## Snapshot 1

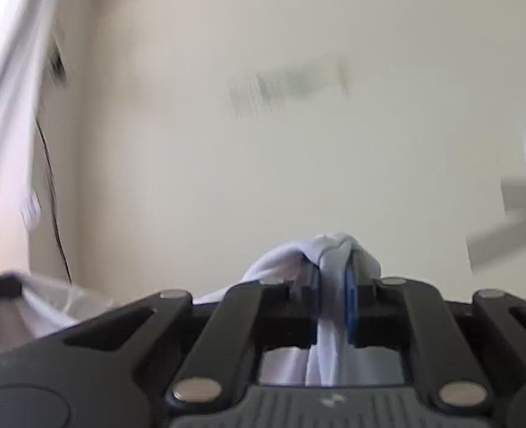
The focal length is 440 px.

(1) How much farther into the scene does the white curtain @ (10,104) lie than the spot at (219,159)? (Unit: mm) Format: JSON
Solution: {"answer_mm": 202}
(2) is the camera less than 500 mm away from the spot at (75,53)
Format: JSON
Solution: {"answer": false}
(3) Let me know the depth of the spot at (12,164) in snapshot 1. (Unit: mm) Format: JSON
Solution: {"answer_mm": 1077}
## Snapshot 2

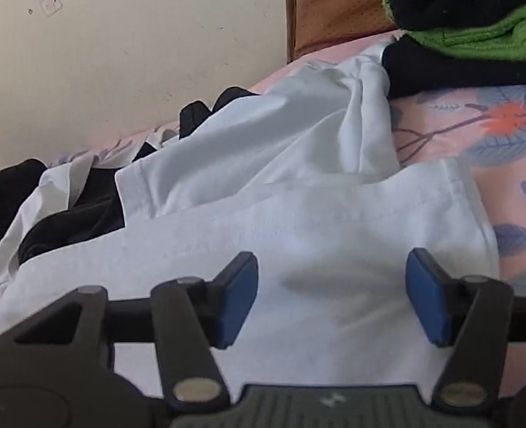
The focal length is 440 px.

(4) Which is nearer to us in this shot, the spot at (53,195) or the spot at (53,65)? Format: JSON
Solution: {"answer": "spot at (53,195)"}
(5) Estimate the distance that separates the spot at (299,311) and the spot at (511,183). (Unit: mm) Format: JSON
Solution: {"answer_mm": 101}
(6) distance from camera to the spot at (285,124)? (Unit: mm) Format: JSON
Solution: {"answer_mm": 260}
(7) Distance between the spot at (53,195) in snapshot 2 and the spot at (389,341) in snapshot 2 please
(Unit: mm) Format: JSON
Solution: {"answer_mm": 363}
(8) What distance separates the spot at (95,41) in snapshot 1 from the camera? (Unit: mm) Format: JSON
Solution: {"answer_mm": 1146}
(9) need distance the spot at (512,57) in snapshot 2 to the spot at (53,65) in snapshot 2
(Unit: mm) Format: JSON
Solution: {"answer_mm": 531}
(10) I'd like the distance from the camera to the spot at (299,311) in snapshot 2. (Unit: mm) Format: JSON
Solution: {"answer_mm": 158}
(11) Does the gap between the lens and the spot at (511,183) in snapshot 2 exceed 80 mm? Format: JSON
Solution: {"answer": true}
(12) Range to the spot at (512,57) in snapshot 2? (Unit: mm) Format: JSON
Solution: {"answer_mm": 202}
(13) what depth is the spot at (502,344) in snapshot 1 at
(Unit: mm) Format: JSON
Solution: {"answer_mm": 68}
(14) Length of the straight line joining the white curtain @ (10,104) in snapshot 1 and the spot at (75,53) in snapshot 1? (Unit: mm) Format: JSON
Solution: {"answer_mm": 237}
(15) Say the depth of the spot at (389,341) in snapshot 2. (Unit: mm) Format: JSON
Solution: {"answer_mm": 142}
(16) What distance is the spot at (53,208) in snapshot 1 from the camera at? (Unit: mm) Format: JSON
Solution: {"answer_mm": 1037}
